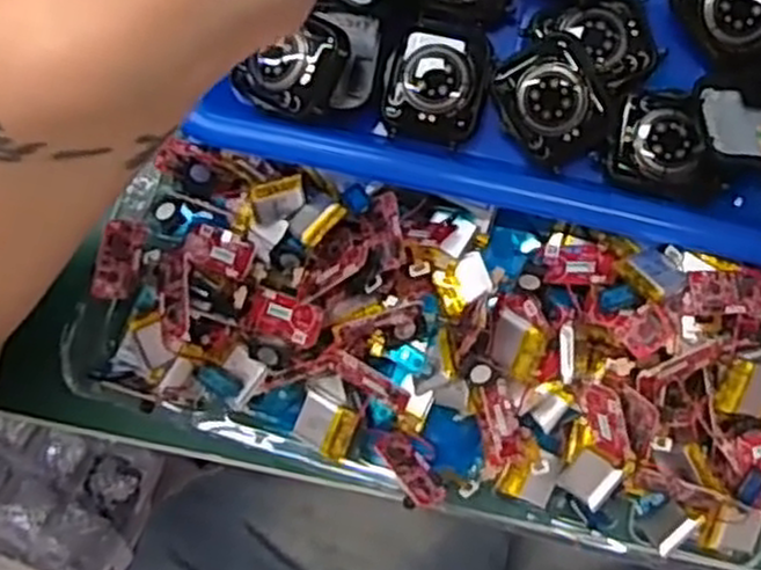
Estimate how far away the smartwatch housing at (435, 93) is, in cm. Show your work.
Edge pixels: (439, 26), (439, 147)
Physical size ≈ 4.4 cm
Apparent size = 147 - 26 = 121 px
Focal length ≈ 870 px
Distance = focal length × physical size / apparent size = 870 × 4.4 / 121 = 31.6 cm
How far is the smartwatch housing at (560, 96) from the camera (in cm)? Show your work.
Edge pixels: (524, 49), (587, 156)
Physical size ≈ 4.4 cm
Apparent size = √((587 - 524)² + (156 - 49)²) = 124 px
Distance = focal length × physical size / apparent size = 870 × 4.4 / 124 = 30.9 cm
